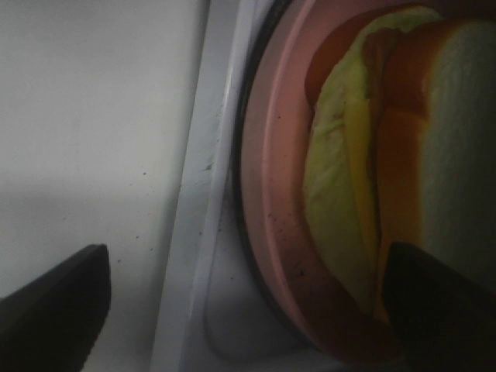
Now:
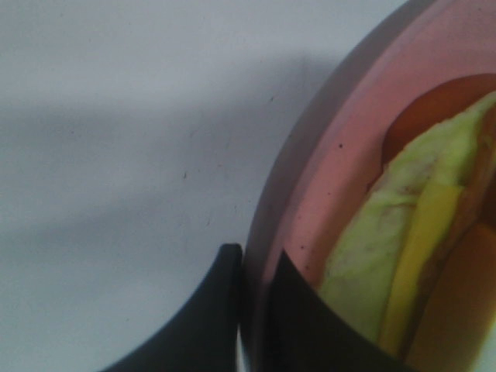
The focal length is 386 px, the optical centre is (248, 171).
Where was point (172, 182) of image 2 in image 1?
out of view
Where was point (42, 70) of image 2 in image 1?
out of view
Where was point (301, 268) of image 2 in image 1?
moved
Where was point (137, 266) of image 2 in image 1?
out of view
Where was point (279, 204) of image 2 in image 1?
moved
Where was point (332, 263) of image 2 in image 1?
moved
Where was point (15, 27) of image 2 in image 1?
out of view
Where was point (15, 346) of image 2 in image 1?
out of view
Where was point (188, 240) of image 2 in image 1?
out of view
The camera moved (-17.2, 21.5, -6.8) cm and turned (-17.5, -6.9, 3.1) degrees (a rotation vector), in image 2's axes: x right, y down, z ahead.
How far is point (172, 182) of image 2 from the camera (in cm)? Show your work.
In image 1: out of view, so can't triangulate
Depth by eye ≈ 26.4 cm
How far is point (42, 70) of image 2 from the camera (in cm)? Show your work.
In image 1: out of view, so can't triangulate
Depth by eye ≈ 20.6 cm
